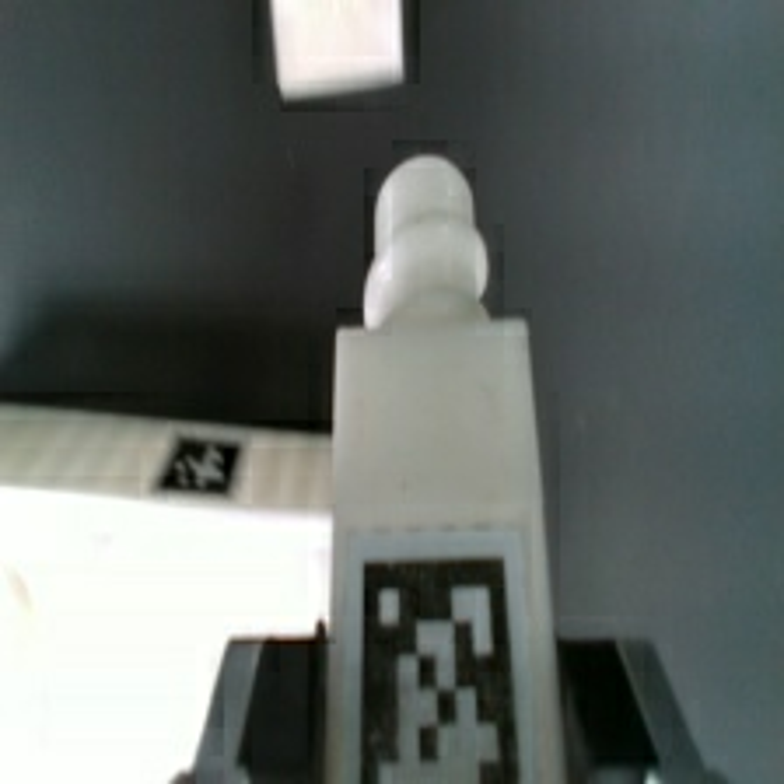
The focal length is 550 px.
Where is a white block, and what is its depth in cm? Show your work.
Location: (341, 43)
Endpoints: (273, 51), (399, 43)
Apparent size = sqrt((399 - 273)**2 + (51 - 43)**2) = 126 px
Physical size ~ 2.9 cm
Depth = focal length * physical size / apparent size = 550 * 2.9 / 126 = 12.7 cm
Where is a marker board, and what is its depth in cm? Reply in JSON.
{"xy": [106, 449], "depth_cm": 16.5}
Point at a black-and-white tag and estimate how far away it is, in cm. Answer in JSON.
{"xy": [439, 673], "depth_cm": 7.2}
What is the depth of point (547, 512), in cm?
20.0
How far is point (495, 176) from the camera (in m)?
0.170
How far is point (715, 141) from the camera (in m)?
0.171
